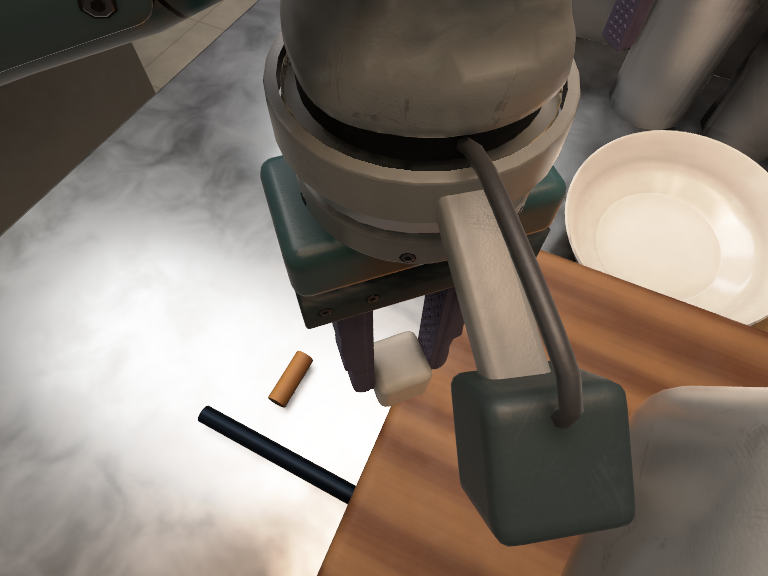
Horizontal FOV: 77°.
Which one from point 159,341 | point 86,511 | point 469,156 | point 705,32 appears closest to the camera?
point 469,156

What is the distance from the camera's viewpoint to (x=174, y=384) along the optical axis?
0.453m

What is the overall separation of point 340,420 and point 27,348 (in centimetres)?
31.3

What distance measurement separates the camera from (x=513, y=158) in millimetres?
93

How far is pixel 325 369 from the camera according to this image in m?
0.461

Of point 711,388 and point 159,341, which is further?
point 159,341

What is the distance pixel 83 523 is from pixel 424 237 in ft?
1.415

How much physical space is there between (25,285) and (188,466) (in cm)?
27.1

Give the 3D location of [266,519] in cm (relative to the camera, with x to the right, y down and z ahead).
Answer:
(-9.6, 18.9, 39.7)

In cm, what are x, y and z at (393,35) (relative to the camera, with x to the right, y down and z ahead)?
(0.1, -3.8, 7.2)

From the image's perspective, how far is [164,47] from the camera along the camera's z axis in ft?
7.010

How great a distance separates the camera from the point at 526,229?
5.66 inches

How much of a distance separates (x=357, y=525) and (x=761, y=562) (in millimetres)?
346

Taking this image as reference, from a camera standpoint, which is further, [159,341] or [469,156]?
[159,341]

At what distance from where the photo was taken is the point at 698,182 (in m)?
0.525

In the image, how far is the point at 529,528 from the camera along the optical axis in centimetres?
7.4

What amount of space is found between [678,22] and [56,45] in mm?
631

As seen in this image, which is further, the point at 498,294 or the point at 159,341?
the point at 159,341

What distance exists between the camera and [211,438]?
429mm

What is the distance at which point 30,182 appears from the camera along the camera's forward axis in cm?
132.7

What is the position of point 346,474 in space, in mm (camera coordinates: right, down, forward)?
(-32, 159, 415)

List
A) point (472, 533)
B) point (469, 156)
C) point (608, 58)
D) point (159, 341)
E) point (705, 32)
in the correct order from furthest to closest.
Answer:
point (608, 58)
point (705, 32)
point (159, 341)
point (472, 533)
point (469, 156)

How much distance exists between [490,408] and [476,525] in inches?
13.05
